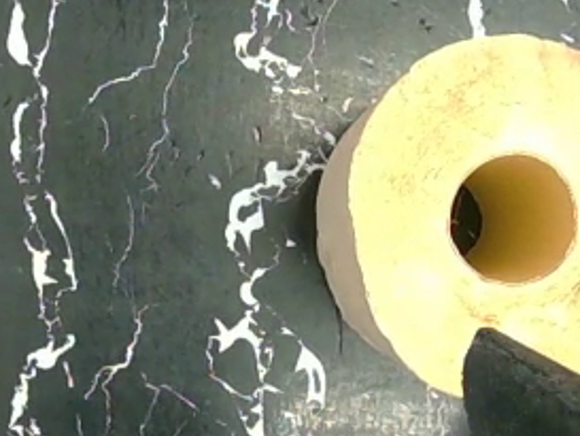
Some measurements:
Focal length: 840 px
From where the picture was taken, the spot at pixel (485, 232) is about 14 inches away.
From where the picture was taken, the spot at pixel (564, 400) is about 4 inches away.
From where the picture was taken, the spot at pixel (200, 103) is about 14 inches away.
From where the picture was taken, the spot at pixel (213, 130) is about 14 inches away.
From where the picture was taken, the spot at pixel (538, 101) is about 10 inches away.
